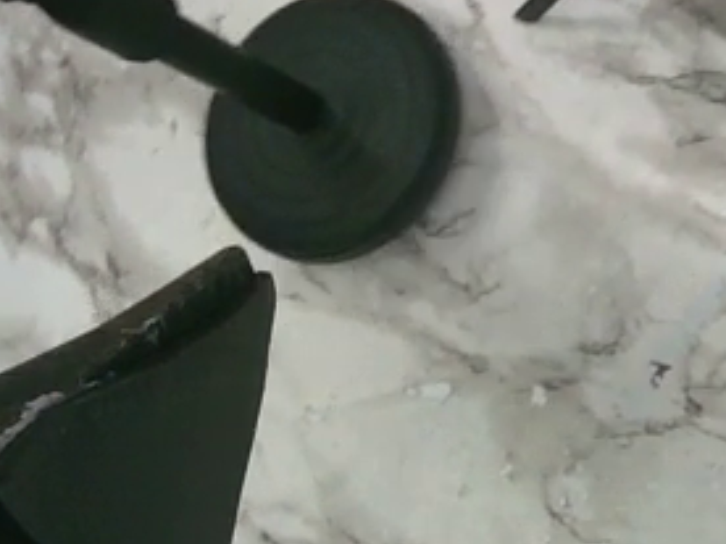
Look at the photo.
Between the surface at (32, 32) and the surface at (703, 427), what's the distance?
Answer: It's about 39.5 centimetres.
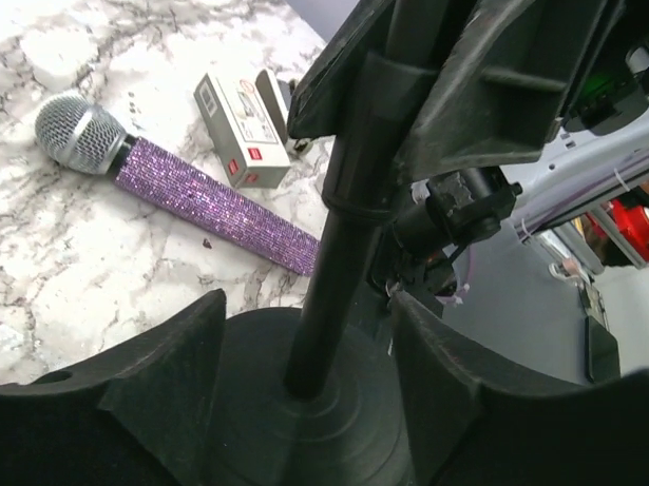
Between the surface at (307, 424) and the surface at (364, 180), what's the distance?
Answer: It's about 10.2 centimetres.
